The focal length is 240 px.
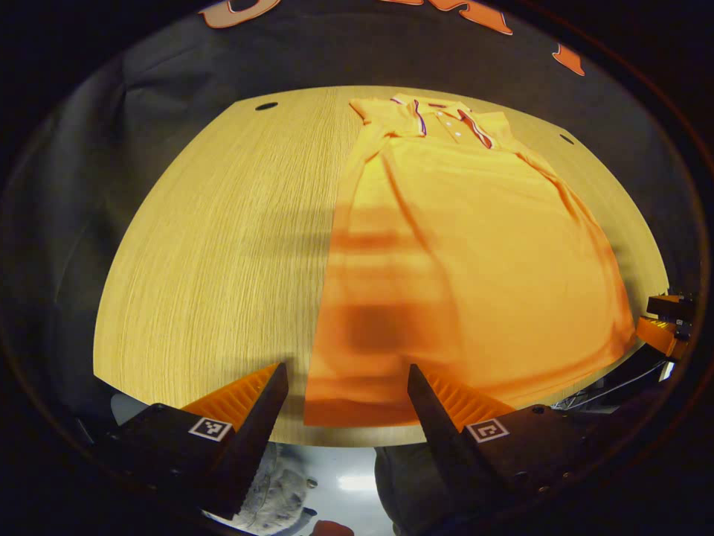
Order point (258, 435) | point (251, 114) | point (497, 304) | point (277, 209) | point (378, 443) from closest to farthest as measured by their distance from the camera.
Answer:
point (258, 435)
point (378, 443)
point (497, 304)
point (277, 209)
point (251, 114)

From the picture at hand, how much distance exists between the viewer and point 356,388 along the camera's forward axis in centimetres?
15.6

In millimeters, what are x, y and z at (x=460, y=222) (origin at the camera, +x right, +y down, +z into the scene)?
(108, -54, 230)

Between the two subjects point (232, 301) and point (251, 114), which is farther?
point (251, 114)

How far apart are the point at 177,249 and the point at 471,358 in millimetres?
327

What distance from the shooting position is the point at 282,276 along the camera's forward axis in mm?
204

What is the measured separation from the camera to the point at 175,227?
240 mm

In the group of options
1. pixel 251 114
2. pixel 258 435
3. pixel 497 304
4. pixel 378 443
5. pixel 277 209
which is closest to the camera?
pixel 258 435

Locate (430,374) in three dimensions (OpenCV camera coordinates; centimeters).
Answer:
(4.6, 7.4, 12.9)

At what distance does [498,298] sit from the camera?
18.7 centimetres

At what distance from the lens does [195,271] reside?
207 millimetres

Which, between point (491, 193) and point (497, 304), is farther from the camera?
point (491, 193)

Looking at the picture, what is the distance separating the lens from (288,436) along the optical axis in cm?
13.7

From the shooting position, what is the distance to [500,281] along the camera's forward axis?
0.644 feet

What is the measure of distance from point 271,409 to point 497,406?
0.118m

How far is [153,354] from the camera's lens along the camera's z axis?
0.528ft

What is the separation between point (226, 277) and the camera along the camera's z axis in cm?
20.4

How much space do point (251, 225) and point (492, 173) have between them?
0.326m

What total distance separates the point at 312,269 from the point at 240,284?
7.0 cm

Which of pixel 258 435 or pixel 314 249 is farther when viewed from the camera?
pixel 314 249

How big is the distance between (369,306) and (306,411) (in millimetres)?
109

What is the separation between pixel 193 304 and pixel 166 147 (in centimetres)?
67.1

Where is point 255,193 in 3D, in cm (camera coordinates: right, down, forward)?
(-12.3, -10.3, 25.9)
